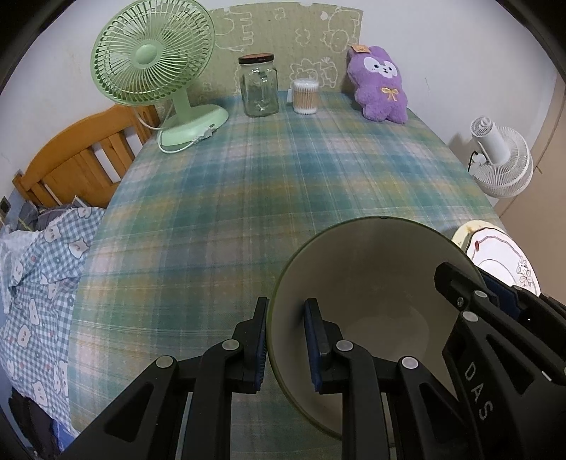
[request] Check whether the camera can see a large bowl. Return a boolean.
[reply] True
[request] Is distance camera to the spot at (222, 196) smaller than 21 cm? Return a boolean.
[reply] False
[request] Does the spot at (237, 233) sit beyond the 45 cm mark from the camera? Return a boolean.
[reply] False
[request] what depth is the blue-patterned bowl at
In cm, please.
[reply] There isn't a blue-patterned bowl in this view.
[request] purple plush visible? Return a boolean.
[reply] True
